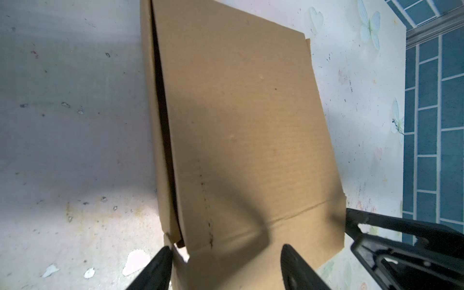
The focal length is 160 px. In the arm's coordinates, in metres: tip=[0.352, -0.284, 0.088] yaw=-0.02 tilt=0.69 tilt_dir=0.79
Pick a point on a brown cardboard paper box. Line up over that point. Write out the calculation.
Brown cardboard paper box: pixel (250, 193)
Going straight down, the gripper lands at: (224, 253)
Offset right in the image ~ 0.019 m
Offset up in the image ~ 0.029 m
Image right, in the arm's axes = (cos(yaw), sin(yaw)) = (cos(-0.02), sin(-0.02)) = (1.000, -0.020)
Image up, in the arm's axes = (-sin(yaw), cos(yaw)) = (0.020, 1.000)
Move = offset right * image right + offset up * image up = 0.019 * (1.000, -0.020) + 0.029 * (0.020, 1.000) = (0.020, 0.029) m
New position = tip + move = (0.352, -0.284) + (0.020, 0.029) = (0.372, -0.255) m
Length of the move = sqrt(0.020**2 + 0.029**2) = 0.035 m
Lined up before moving (within 0.02 m)? 0.035 >= 0.02, so no
